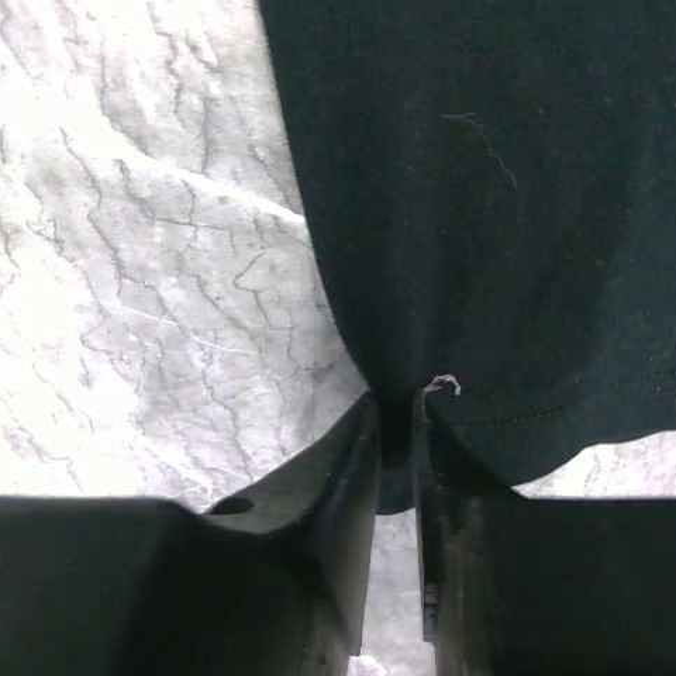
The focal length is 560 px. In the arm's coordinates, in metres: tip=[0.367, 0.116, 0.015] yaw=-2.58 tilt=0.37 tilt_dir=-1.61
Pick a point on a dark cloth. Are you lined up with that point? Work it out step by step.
Dark cloth: pixel (580, 210)
Where the gripper would land: (395, 402)
Gap right in the picture ≈ 0.047 m
Gap up in the picture ≈ 0.050 m
Picture right, in the arm's axes = (cos(yaw), sin(yaw)) = (cos(-2.58), sin(-2.58)) = (-0.846, -0.533)
Picture up, in the arm's axes = (-sin(yaw), cos(yaw)) = (0.533, -0.846)
Move = gap right × picture right + gap up × picture up = 0.047 × (-0.846, -0.533) + 0.050 × (0.533, -0.846) = (-0.013, -0.067) m
Target = tip + move = (0.367, 0.116) + (-0.013, -0.067) = (0.354, 0.049) m
Distance to move = √((-0.013)² + (-0.067)²) = 0.068 m
Lined up (within 0.02 m)? 0.068 ≥ 0.02, so no
